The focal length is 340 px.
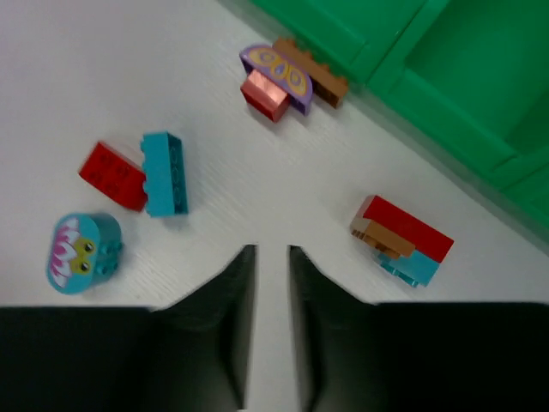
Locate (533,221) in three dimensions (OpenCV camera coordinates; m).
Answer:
(0.202, 0.013, 0.258)

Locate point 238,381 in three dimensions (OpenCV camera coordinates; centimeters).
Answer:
(-0.7, 4.0, 7.6)

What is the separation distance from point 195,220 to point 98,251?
76 mm

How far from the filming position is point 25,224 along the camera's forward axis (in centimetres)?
29.0

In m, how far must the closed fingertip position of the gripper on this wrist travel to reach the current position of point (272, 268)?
0.128

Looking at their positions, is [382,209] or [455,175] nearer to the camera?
[382,209]

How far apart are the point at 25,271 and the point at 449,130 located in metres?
0.356

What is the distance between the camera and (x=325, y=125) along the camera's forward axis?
10.62 inches

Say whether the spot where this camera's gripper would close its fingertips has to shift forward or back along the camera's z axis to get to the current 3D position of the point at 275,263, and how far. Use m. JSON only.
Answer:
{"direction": "forward", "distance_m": 0.124}

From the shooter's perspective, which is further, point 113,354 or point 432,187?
point 432,187

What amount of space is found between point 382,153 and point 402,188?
0.032m

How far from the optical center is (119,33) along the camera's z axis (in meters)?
0.283

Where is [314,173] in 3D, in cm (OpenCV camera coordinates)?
(3.4, -2.5, 27.0)

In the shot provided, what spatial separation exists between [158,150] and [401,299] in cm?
21.9

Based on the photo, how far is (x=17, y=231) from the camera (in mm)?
290

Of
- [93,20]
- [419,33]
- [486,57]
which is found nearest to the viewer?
[419,33]

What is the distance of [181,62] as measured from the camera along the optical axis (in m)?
0.279

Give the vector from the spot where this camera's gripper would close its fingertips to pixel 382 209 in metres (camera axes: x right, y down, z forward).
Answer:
(0.077, -0.017, 0.085)

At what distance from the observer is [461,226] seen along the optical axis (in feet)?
0.859

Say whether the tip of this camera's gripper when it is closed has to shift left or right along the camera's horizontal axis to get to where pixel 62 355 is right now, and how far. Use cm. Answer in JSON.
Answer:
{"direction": "left", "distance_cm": 1.9}

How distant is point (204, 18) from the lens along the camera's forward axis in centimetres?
27.7

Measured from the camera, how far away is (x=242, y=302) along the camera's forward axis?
8.5 centimetres

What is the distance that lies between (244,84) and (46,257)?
0.223 metres

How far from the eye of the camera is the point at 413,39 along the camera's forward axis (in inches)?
7.94

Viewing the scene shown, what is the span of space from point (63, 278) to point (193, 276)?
0.097 metres

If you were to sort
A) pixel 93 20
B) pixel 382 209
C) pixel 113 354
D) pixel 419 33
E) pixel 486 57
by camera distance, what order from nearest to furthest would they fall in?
pixel 113 354 → pixel 419 33 → pixel 382 209 → pixel 486 57 → pixel 93 20
